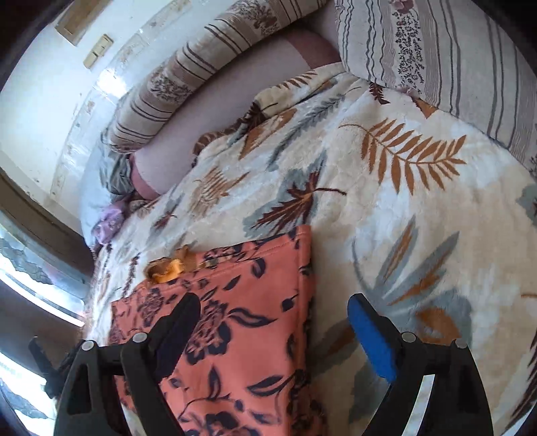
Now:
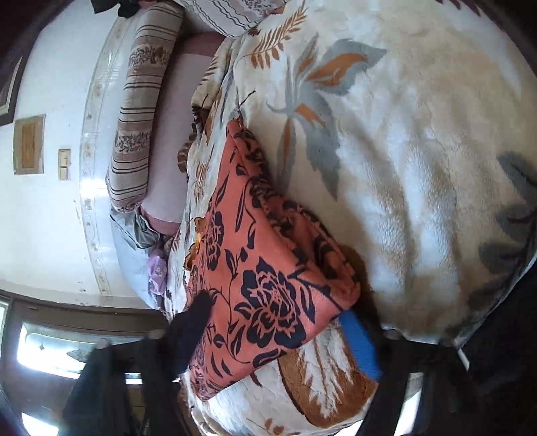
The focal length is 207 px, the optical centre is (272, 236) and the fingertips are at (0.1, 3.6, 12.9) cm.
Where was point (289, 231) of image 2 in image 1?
[304, 431]
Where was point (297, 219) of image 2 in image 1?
[314, 422]
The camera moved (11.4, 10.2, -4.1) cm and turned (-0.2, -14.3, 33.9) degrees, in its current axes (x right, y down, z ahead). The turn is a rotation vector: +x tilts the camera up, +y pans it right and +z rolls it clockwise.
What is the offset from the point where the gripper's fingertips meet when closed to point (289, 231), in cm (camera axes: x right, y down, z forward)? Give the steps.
Match in image 1: (304, 431)
Lens distortion: too large to triangulate
Depth by eye ≈ 11.9 cm
Right of the camera = (x − centre x) × depth / focal length = (289 − 272) × 11.9 / 207 = 1.0 cm
Down from the camera = (y − centre y) × depth / focal length = (231 − 236) × 11.9 / 207 = -0.3 cm
From the fingertips = (right, down, depth) − fingertips = (1.0, -0.3, 11.9) − (0.1, 3.6, 12.9) = (0.9, -3.9, -1.0) cm
Between the fingers? no
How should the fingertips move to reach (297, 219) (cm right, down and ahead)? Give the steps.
Match in image 1: (314, 422)
Lens distortion: too large to triangulate
Depth by eye ≈ 12.4 cm
Right of the camera = (x − centre x) × depth / focal length = (297 − 272) × 12.4 / 207 = 1.5 cm
Down from the camera = (y − centre y) × depth / focal length = (219 − 236) × 12.4 / 207 = -1.0 cm
From the fingertips = (right, down, depth) − fingertips = (1.5, -1.0, 12.4) − (0.1, 3.6, 12.9) = (1.4, -4.6, -0.5) cm
Between the fingers? no
